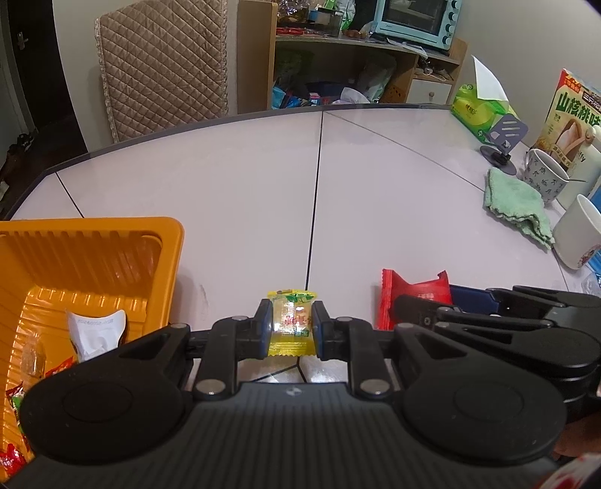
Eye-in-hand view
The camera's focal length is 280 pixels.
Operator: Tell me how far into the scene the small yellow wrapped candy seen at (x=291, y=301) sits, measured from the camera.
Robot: 157 mm
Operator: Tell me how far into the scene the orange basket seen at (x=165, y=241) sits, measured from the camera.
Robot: 159 mm
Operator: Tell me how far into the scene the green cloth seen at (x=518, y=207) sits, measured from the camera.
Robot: 288 mm
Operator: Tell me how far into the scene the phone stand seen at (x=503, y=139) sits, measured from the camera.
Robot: 371 mm
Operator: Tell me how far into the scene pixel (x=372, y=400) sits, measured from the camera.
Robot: 56 mm
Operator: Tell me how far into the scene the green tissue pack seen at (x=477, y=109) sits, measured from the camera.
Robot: 443 mm
